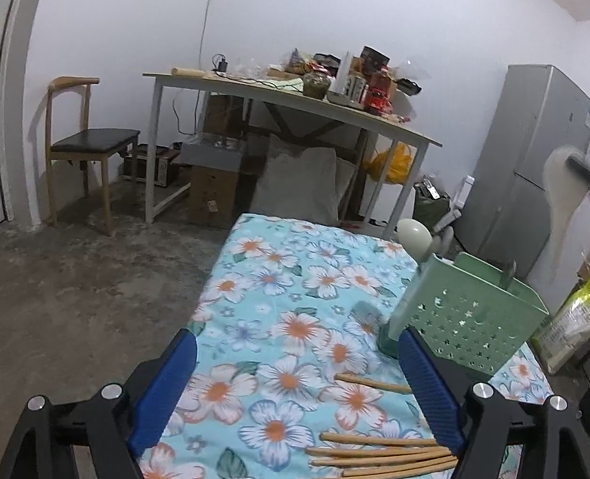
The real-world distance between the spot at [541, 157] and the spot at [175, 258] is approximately 91 inches.
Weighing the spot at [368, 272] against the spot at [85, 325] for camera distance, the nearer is the spot at [368, 272].
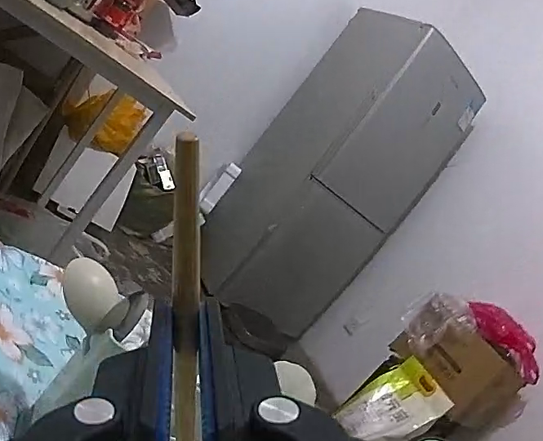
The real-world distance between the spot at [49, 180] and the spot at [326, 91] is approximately 54 inches.
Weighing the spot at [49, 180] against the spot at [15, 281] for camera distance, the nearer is the spot at [15, 281].
